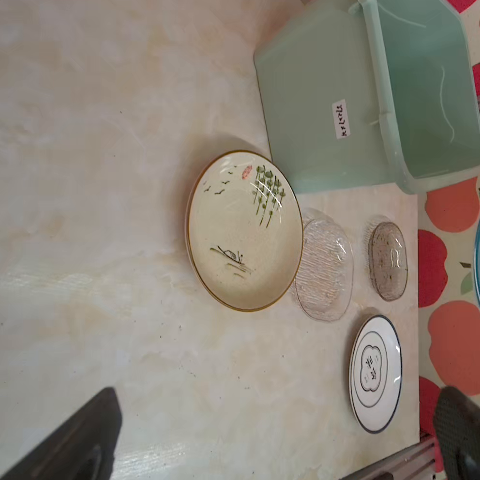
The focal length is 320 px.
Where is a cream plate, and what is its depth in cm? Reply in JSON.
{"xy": [243, 211], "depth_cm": 41.3}
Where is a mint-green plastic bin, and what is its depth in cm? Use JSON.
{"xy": [365, 76], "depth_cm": 33.3}
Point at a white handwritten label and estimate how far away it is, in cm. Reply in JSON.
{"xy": [339, 108], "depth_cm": 36.6}
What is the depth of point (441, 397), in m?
0.092
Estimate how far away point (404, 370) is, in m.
0.678
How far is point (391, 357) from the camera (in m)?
0.625
